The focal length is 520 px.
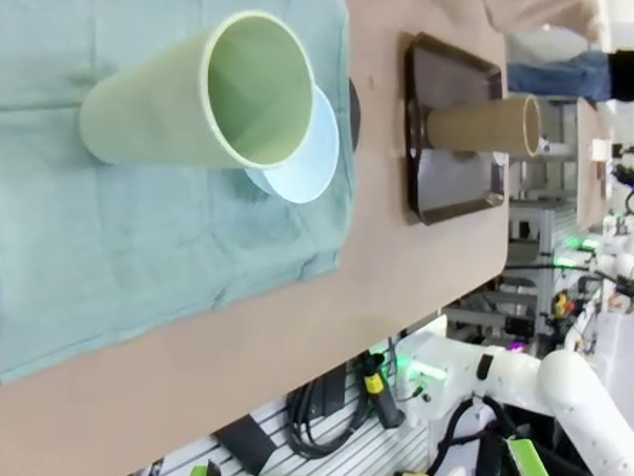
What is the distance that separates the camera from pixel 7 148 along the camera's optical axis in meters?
0.302

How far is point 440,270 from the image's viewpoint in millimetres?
855

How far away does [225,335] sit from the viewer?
0.485m

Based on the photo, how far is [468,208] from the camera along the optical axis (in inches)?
35.01

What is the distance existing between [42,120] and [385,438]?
0.944m

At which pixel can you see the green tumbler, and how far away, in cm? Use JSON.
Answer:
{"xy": [198, 97], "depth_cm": 24.1}

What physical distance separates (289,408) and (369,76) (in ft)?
1.669

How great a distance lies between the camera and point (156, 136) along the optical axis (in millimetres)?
283

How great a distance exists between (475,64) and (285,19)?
51.2cm

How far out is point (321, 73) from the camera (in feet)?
1.795

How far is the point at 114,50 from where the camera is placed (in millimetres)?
363

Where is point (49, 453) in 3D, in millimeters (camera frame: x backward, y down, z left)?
(-338, 162, 208)

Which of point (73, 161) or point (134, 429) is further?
point (134, 429)

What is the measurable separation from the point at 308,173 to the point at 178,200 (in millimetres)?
122

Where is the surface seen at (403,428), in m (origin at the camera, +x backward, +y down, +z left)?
(-1.108, 0.429, -0.196)

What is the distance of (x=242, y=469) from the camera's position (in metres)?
0.702

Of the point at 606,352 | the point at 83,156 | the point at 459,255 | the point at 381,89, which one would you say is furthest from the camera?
the point at 606,352

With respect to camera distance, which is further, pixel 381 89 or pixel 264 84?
pixel 381 89
